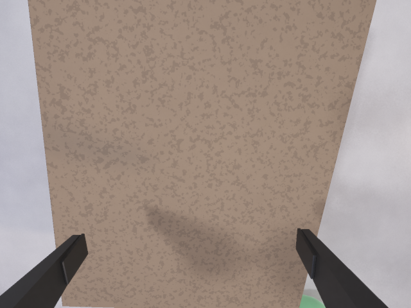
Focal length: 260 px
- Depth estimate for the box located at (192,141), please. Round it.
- It's 17cm away.
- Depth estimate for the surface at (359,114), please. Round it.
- It's 25cm away.
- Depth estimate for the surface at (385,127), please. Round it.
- It's 26cm away.
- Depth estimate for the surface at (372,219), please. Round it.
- It's 29cm away.
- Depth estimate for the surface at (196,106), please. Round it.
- It's 16cm away.
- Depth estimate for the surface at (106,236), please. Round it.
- It's 19cm away.
